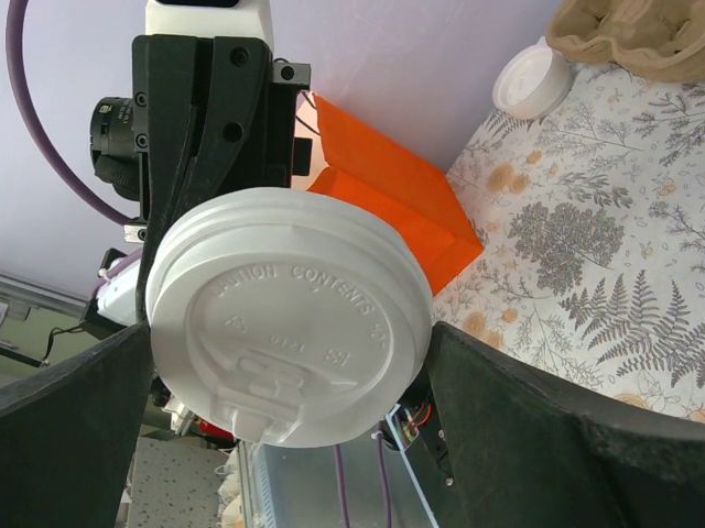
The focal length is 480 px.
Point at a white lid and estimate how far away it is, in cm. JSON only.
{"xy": [289, 299], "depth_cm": 12.9}
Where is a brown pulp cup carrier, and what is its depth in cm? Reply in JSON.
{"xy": [639, 33], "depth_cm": 47.8}
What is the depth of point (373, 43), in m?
0.706
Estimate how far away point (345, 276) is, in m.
0.122
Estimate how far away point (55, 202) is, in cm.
75.4
